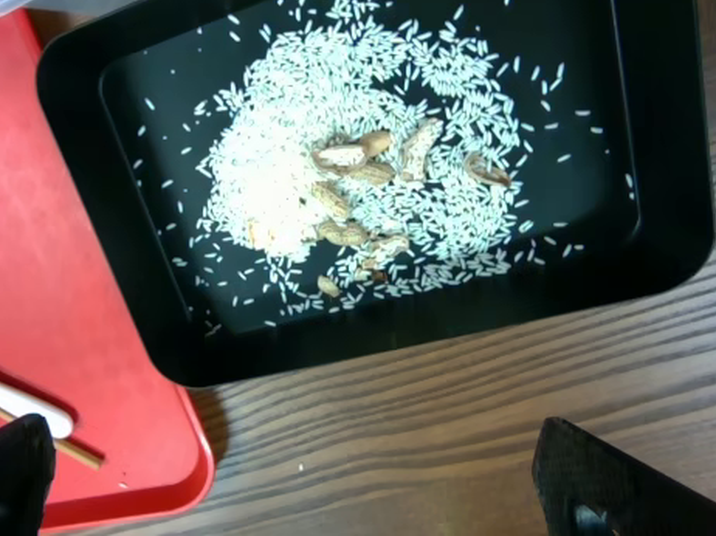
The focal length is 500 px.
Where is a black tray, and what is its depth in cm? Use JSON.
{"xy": [645, 149], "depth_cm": 23.0}
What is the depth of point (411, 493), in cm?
31.9
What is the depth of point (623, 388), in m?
0.276
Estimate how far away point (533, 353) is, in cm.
27.8
